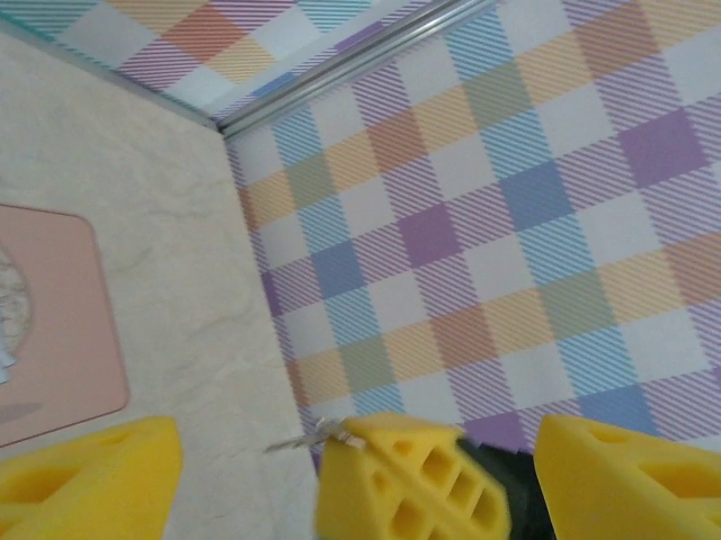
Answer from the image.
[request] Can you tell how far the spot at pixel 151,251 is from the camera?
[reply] 0.571 m
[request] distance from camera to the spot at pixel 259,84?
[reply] 0.793 m
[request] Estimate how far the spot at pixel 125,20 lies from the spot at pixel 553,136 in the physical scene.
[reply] 0.621 m
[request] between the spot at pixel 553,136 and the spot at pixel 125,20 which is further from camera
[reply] the spot at pixel 553,136
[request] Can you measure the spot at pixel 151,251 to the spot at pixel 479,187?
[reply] 0.499 m
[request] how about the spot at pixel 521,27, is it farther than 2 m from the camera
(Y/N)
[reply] N
